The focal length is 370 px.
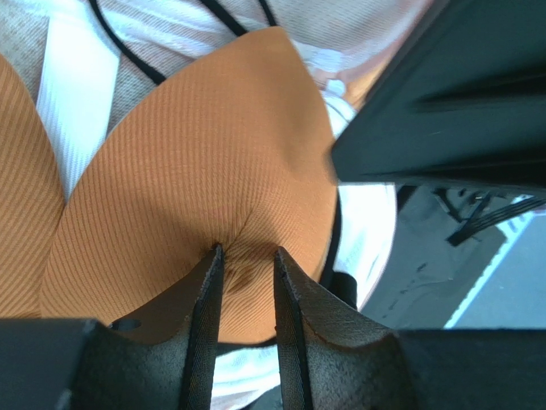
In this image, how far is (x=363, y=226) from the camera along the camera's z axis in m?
0.188

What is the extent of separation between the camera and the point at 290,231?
0.476 feet

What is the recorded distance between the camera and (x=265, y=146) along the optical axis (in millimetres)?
135

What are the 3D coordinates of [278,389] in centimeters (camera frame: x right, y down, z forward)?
(0.3, 11.6, 23.1)

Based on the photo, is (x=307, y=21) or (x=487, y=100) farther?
(x=307, y=21)

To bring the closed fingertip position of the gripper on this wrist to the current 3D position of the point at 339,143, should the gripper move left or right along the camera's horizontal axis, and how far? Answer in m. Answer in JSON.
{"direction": "right", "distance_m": 0.030}

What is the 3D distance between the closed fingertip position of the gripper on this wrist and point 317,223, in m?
0.031

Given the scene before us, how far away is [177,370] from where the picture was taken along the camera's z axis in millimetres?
59

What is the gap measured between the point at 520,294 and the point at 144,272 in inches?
13.66

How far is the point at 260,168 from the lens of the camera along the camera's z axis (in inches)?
5.27

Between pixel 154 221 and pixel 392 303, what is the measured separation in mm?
192

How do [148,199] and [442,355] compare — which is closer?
[442,355]

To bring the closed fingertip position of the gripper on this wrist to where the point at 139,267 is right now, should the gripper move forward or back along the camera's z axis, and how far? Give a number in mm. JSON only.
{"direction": "back", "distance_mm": 21}

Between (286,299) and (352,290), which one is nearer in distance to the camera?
(286,299)

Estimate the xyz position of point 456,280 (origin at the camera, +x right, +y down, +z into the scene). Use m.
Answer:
(0.138, 0.057, 0.286)

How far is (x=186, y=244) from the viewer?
0.132 metres

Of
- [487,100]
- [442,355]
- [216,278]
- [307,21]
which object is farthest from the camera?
[307,21]

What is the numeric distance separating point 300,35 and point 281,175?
0.246 feet

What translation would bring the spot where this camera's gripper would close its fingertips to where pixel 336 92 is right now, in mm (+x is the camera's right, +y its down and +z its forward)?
(42, -77, 38)

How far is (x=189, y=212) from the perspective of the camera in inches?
5.05

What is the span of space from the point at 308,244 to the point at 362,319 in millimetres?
71

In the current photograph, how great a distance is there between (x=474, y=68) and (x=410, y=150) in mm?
25

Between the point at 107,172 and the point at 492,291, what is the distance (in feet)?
1.048

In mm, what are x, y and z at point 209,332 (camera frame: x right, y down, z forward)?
(-18, 35, 101)

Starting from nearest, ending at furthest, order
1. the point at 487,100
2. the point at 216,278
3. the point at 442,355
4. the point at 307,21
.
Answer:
the point at 442,355 < the point at 487,100 < the point at 216,278 < the point at 307,21

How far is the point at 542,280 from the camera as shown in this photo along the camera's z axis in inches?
13.95

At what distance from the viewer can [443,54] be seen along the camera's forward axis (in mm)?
86
